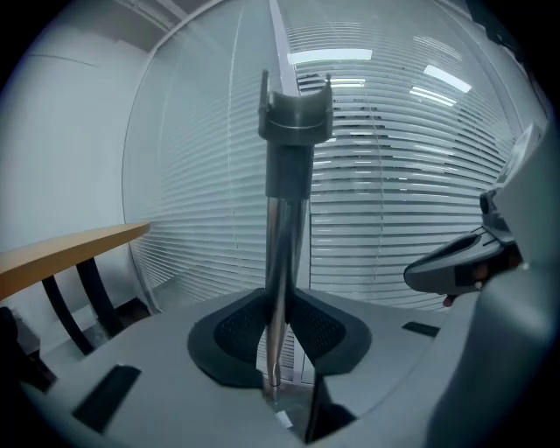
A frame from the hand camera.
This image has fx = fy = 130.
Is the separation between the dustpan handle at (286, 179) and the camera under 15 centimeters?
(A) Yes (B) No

A

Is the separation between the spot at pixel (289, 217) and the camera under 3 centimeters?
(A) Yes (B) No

B

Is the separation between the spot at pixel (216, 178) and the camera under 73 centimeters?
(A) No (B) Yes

B

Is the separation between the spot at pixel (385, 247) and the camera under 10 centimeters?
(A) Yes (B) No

B

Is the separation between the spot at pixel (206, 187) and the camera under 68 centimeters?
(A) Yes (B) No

A

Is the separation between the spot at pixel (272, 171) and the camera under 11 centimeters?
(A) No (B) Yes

B

